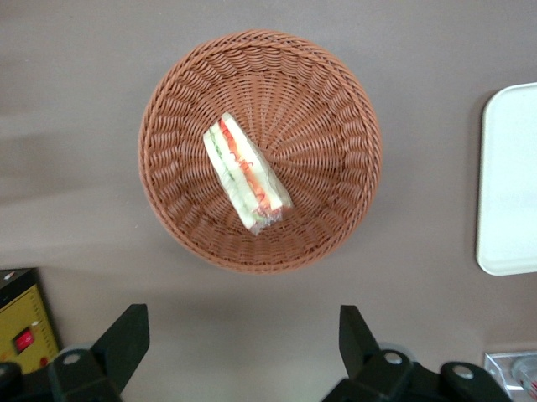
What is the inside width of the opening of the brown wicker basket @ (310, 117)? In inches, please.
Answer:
10.8
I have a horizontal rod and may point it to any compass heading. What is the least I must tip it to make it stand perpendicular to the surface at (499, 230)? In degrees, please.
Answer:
90
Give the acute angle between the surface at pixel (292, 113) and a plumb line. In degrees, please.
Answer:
82
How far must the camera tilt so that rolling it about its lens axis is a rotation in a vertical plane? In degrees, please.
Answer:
74
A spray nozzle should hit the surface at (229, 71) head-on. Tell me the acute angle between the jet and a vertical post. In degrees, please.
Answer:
61
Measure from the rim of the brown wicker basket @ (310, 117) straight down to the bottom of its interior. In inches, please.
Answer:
1.7
